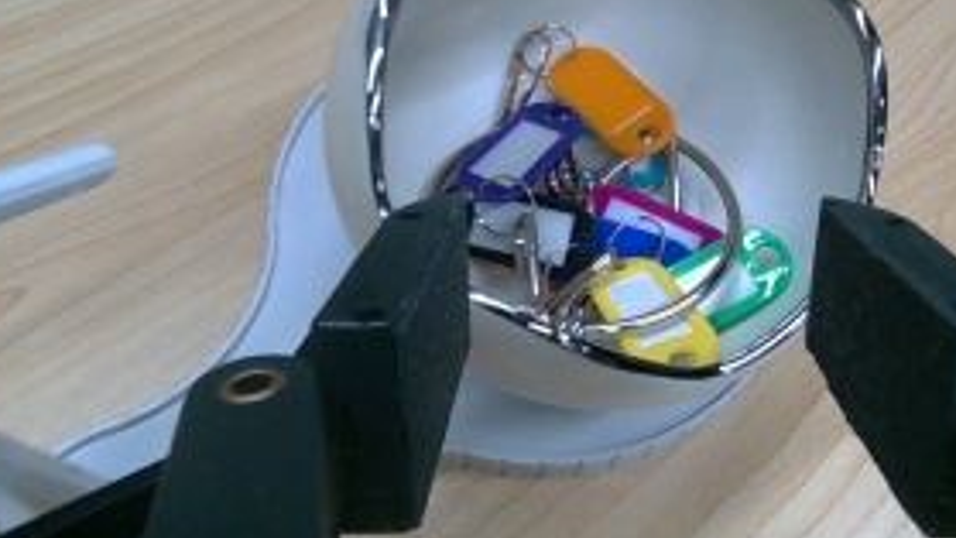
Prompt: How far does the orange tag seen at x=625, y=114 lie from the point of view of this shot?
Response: 221 mm

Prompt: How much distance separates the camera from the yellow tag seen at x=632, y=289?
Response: 177 mm

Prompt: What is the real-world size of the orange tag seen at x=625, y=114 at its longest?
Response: 41 mm

